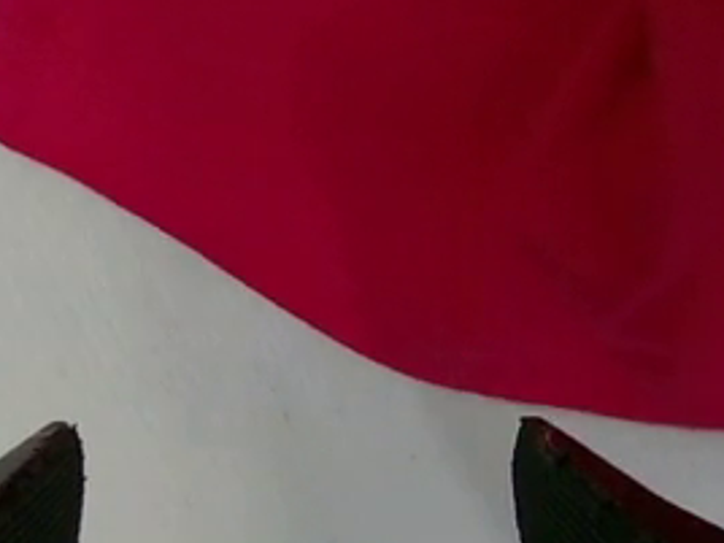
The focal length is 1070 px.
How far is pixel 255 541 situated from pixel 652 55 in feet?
0.46

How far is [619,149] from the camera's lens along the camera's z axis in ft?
0.58

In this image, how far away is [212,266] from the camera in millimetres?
215

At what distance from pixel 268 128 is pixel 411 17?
35 mm

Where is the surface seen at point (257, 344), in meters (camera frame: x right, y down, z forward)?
(-0.022, 0.015, 0.220)

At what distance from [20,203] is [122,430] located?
57 mm

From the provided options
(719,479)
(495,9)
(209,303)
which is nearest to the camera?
(495,9)

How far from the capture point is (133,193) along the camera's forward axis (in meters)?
0.21

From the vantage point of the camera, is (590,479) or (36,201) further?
(36,201)

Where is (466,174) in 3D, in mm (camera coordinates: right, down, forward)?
(18, -17, 188)

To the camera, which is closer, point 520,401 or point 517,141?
point 517,141

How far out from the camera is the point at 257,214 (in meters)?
0.20

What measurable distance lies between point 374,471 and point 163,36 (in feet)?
0.32

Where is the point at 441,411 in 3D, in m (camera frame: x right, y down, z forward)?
(0.016, 0.028, 0.213)

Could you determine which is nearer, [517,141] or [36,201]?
[517,141]

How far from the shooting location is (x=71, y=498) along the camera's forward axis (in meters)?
0.14

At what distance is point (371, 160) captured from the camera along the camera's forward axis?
0.19 m

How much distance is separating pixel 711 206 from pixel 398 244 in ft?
0.18

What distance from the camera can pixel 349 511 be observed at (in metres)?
0.23

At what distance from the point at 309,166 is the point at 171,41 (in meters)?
0.03

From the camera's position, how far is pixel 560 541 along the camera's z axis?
0.422ft

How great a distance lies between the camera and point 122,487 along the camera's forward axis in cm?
25.0

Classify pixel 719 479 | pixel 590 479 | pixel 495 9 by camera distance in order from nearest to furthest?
pixel 590 479, pixel 495 9, pixel 719 479
